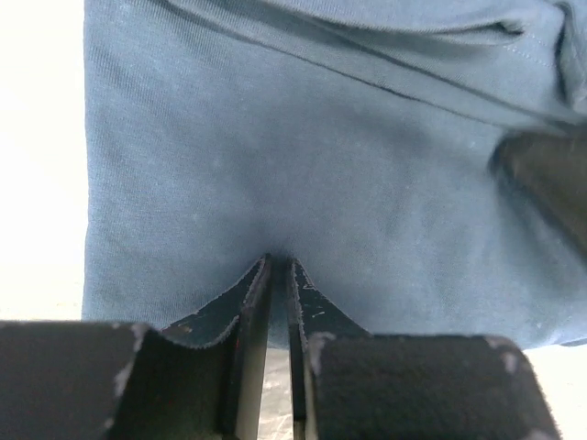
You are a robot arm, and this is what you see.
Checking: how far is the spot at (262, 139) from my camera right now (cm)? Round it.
13 centimetres.
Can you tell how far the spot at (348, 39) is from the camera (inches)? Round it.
5 inches.
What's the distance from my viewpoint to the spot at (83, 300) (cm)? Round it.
13 centimetres.
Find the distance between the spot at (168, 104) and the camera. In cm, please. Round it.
12 centimetres.
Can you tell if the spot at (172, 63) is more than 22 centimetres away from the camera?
No.
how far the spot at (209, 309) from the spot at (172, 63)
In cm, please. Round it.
8 centimetres.
